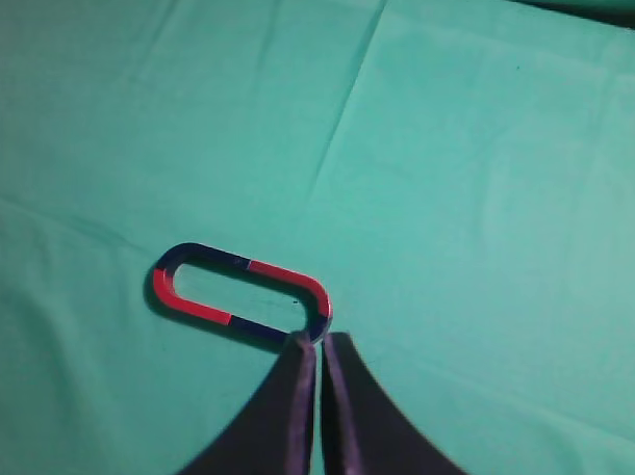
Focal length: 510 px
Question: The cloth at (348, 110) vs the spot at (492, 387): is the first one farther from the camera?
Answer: yes

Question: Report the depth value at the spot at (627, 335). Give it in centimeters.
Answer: 45.4

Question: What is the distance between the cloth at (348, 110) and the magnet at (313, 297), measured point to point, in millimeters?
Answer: 201

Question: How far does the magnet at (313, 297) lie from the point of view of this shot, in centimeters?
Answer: 49.1

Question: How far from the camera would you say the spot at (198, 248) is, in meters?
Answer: 0.512

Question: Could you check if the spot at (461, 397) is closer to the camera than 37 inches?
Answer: yes

